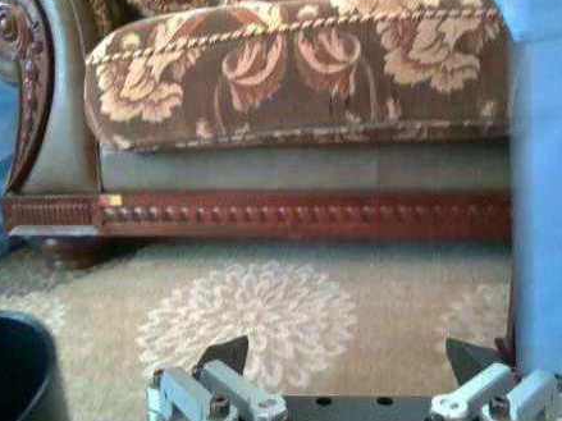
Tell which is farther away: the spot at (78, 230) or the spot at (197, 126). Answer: the spot at (78, 230)
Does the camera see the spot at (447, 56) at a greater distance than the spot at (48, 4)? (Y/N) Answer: N
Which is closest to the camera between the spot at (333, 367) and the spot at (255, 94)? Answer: the spot at (333, 367)
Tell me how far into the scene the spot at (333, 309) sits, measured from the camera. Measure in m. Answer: 0.865 metres
